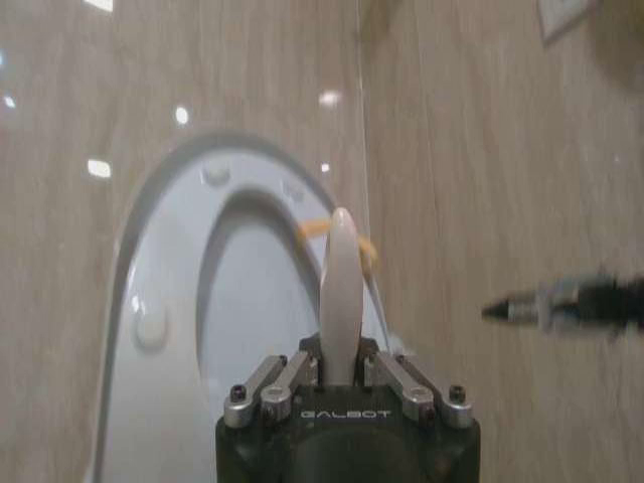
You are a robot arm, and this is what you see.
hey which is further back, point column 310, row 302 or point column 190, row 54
point column 190, row 54

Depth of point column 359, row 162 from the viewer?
104.4 cm

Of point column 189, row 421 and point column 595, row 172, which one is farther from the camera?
point column 595, row 172

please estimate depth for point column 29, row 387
52.7 cm

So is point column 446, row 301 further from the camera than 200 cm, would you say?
no

